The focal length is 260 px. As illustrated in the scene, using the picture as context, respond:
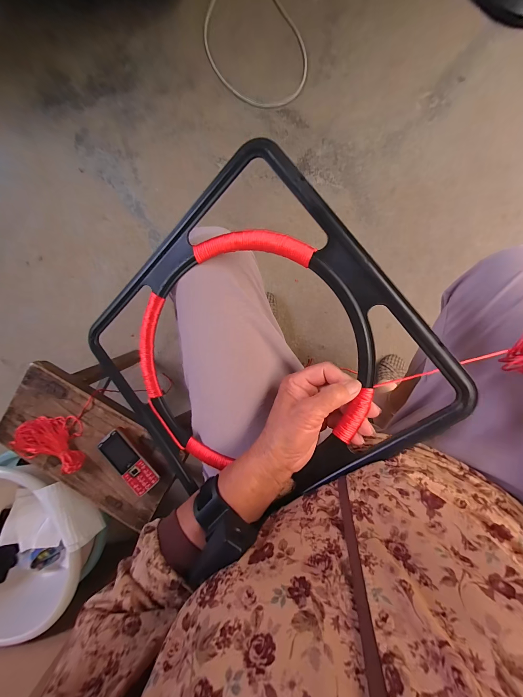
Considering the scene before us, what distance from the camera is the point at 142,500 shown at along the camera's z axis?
1.676 ft

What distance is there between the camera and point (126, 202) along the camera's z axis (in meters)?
0.878

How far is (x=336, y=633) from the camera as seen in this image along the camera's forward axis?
0.507 feet

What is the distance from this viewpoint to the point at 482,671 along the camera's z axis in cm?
13.0

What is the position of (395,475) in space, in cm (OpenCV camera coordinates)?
(12.3, 11.7, 24.3)

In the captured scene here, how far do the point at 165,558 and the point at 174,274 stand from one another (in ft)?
0.973

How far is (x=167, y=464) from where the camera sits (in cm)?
50.4

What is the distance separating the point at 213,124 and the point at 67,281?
81.3 cm

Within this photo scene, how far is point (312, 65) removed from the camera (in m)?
0.796

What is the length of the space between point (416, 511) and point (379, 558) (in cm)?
5.7

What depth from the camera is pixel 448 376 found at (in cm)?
23.7

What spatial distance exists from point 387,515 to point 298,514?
0.265ft

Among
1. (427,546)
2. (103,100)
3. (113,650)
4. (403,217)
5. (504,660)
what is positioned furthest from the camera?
(103,100)

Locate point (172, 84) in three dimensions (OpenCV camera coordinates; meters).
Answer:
(-0.282, -0.841, 0.844)

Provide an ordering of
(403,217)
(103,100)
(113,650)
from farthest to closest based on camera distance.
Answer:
(103,100), (403,217), (113,650)

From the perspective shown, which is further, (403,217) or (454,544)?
(403,217)

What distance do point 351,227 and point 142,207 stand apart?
0.675 meters

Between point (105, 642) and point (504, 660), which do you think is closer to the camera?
point (504, 660)

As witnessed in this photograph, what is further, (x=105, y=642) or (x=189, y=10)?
(x=189, y=10)

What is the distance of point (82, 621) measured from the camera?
247 millimetres

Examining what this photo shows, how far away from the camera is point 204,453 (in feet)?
1.080

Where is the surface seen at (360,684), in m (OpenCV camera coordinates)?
(0.051, 0.173, 0.136)

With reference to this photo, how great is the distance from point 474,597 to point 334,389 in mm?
154
